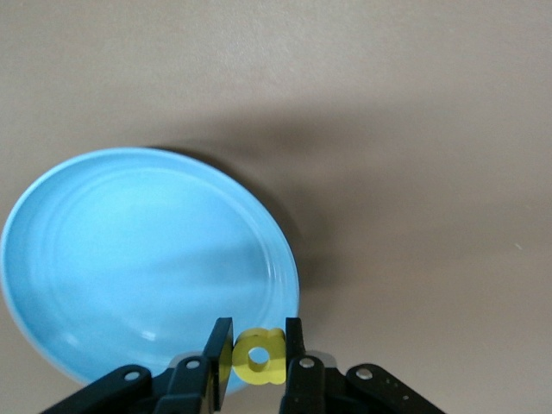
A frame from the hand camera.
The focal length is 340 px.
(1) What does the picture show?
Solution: A black gripper holds a small yellow piece with a hole in it at the edge of a light blue plate on a beige surface.
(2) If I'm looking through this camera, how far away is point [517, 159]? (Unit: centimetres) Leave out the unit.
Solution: 22.1
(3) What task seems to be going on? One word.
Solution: Placing
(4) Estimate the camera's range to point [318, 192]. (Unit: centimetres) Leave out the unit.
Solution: 22.7
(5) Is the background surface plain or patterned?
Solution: Plain, with soft shadows
